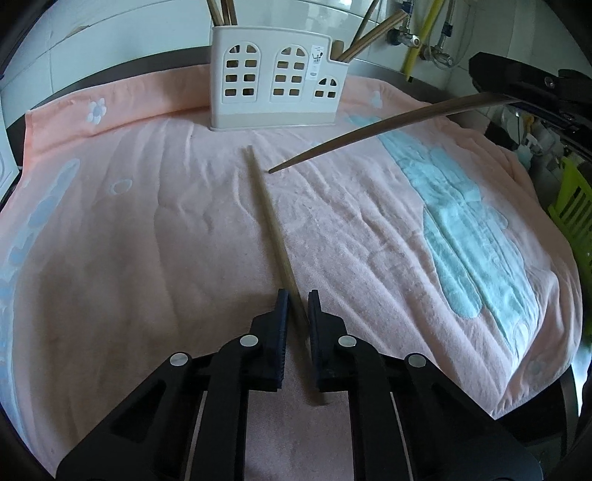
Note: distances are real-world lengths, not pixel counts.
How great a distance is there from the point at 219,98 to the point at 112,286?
9.48 inches

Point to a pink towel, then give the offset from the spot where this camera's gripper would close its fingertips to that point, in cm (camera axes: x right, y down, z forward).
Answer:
(148,241), offset (-10.6, -3.4, 0.6)

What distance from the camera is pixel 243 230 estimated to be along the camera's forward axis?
0.157 metres

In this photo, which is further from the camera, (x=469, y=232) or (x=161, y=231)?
(x=469, y=232)

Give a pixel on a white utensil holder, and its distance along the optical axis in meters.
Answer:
[278, 80], 0.235 meters

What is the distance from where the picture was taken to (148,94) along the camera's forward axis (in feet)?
0.818

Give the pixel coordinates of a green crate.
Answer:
[574, 211]

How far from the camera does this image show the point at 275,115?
27.4cm

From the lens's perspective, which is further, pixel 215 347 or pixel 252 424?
pixel 215 347

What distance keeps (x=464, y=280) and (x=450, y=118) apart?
60.0cm

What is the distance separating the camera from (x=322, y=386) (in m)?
0.064

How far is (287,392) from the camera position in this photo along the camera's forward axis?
0.094m

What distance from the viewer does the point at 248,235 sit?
0.507ft

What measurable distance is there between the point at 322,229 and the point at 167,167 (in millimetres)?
165

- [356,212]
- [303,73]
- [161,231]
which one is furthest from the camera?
[303,73]

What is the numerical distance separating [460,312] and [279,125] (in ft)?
0.987

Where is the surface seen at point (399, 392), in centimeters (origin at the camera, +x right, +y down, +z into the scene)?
(3.5, 5.4, 6.1)

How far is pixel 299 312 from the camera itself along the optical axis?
0.403 feet

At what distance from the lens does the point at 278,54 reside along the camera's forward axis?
0.207 m

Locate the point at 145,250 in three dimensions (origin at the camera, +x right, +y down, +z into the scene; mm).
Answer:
(-104, 7, 131)
